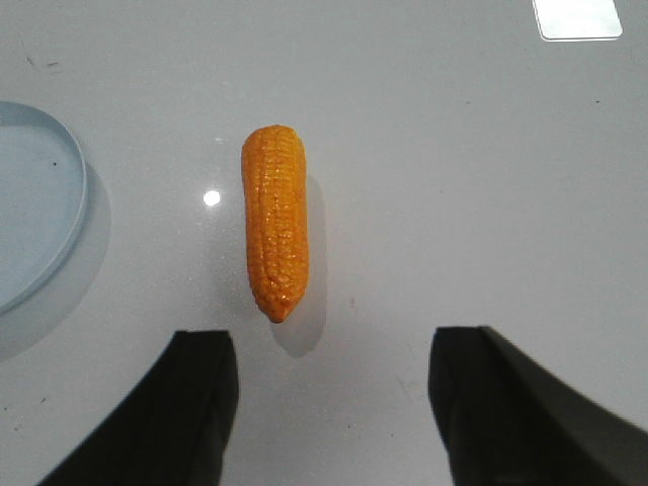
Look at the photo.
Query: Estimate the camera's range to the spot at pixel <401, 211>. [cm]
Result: 35.5 cm
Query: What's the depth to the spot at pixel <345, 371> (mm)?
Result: 308 mm
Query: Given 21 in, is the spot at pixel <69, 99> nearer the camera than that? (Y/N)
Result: Y
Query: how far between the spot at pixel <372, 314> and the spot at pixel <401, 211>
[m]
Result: 0.079 m
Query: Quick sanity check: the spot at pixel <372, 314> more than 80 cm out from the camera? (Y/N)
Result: N
